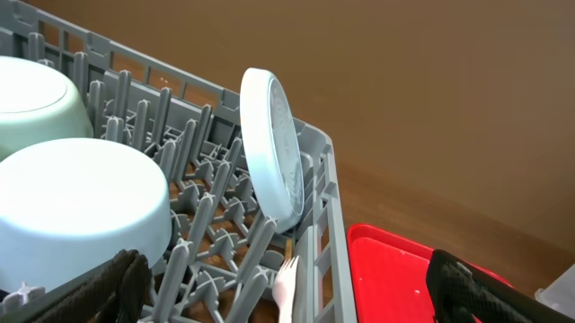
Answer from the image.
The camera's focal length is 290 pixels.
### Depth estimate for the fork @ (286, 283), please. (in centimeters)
25.6

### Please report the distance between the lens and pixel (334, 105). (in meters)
0.591

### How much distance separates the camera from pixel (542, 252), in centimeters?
64.2

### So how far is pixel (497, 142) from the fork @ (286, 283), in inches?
22.3

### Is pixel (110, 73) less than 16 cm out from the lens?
nope

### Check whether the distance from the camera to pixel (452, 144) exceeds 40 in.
nope

